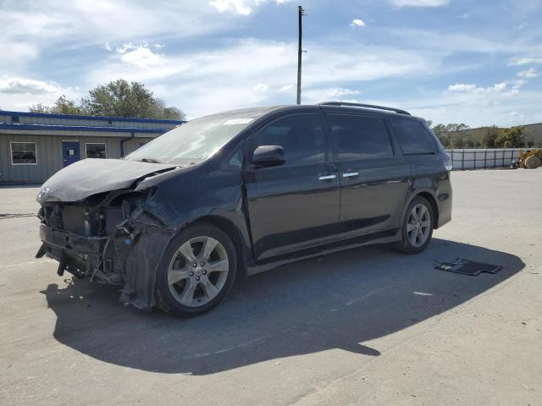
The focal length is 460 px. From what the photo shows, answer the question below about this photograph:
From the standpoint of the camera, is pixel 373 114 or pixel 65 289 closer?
pixel 65 289

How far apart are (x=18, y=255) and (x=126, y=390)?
434cm

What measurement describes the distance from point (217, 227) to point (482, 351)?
7.61ft

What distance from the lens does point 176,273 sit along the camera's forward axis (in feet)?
12.7

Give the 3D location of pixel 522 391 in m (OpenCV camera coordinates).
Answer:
(1.56, 1.16, 2.85)

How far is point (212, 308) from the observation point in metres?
4.11

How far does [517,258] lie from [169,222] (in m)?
4.83

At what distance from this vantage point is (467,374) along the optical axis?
3045mm

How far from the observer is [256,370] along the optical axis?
10.1 ft

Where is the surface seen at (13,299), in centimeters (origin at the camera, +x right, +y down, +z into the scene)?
(-247, 93, 443)

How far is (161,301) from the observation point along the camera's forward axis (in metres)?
3.79

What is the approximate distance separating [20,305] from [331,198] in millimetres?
3206

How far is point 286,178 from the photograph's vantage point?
455cm

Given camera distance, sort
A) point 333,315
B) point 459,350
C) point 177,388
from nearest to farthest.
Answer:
1. point 177,388
2. point 459,350
3. point 333,315

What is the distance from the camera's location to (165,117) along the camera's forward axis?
5866 centimetres

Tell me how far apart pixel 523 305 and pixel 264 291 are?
2.48 meters

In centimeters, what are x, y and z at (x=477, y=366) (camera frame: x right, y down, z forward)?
(141, 112, 315)

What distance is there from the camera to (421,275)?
5.35 m

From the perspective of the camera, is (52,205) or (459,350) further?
(52,205)

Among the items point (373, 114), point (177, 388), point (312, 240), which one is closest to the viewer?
point (177, 388)

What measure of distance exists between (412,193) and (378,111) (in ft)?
3.78

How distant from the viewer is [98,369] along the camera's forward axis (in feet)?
10.1

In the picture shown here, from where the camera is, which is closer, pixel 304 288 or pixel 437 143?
pixel 304 288
